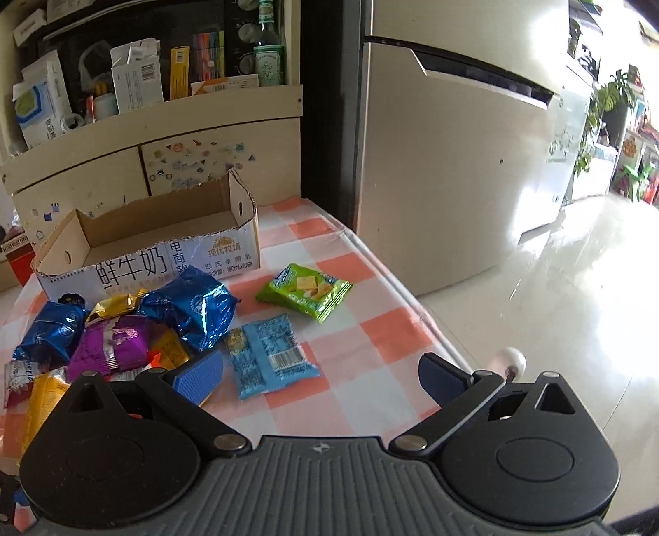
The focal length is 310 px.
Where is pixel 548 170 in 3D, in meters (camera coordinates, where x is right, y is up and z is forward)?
(0.764, 0.374, 0.772)

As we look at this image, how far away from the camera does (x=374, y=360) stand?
10.57 inches

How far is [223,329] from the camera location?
0.276m

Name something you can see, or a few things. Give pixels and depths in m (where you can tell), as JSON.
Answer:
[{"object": "green pack", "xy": [307, 291], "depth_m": 0.322}, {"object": "open cardboard box", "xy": [157, 243]}, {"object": "fridge", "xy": [453, 165], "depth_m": 0.508}, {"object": "light-blue pack", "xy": [268, 355], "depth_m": 0.256}]

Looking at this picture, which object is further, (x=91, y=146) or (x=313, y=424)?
(x=91, y=146)

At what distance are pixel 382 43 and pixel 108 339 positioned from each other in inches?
19.18

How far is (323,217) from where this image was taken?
0.484 m

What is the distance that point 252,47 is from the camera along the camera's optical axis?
0.410 metres

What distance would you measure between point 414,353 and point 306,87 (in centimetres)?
54.8

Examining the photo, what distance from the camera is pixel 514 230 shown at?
0.741m

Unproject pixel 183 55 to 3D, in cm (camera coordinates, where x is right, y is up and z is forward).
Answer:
(-21.1, 34.7, 33.9)

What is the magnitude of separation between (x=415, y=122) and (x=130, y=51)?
0.449 m

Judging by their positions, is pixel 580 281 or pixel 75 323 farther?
pixel 580 281

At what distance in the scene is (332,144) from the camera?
1.797 ft

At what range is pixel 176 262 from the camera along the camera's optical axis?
0.311 metres

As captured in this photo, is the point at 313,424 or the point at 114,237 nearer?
the point at 313,424

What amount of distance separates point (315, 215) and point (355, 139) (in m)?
0.151

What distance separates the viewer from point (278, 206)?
523 mm
